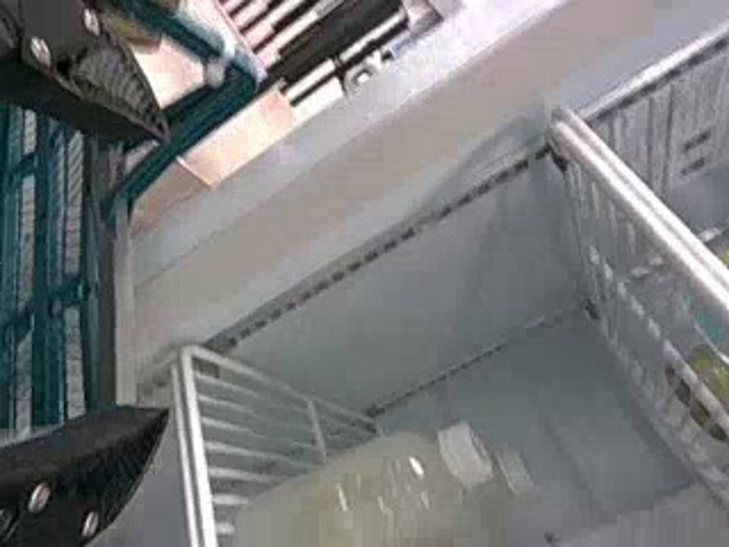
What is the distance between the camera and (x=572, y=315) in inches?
21.81

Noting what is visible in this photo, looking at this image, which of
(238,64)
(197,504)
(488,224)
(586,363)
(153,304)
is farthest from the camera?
(586,363)

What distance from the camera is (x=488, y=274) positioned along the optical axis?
1.391 feet

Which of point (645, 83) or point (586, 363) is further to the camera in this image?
point (586, 363)

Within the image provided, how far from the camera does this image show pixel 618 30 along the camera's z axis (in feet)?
0.862

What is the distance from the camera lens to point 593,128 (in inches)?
12.34

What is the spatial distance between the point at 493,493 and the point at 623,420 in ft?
0.665

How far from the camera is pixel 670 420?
0.468 m

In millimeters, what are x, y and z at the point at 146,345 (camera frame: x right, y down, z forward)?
(-151, 50, 337)

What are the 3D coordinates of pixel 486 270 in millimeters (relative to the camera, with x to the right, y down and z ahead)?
(101, -3, 418)

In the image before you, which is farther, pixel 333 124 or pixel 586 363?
pixel 586 363

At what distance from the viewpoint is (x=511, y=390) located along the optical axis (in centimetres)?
56.2

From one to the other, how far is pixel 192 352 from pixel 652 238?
0.941ft

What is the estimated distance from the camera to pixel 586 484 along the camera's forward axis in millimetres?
504

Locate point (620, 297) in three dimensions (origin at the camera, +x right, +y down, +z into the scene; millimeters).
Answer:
(201, 19, 397)

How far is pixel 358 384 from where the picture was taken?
0.520 m

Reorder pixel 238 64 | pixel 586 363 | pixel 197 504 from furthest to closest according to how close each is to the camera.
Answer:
pixel 586 363 > pixel 197 504 > pixel 238 64

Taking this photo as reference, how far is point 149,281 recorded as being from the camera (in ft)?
0.984

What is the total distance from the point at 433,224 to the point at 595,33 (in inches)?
5.60

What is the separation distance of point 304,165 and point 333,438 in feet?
1.065

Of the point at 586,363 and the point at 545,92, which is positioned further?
the point at 586,363

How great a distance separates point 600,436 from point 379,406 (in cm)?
23.6

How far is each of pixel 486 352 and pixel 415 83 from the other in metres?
0.378
